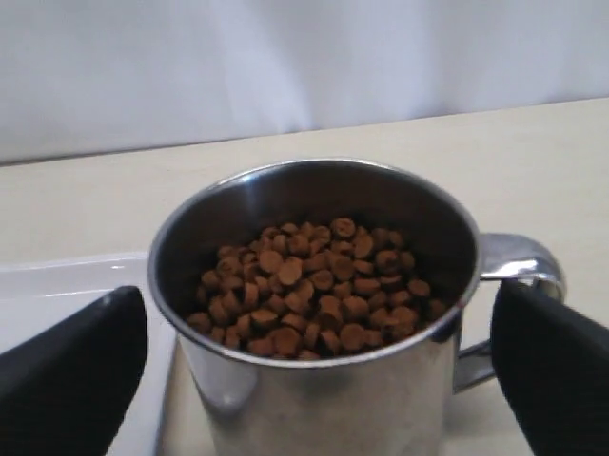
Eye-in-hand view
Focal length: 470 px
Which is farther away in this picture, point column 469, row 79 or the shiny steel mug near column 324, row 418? point column 469, row 79
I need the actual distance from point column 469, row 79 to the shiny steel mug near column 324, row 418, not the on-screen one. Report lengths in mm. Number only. 344
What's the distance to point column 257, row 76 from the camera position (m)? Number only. 0.363
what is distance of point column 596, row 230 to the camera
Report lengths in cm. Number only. 25.2
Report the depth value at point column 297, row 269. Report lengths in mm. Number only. 148
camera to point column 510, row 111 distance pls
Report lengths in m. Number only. 0.396
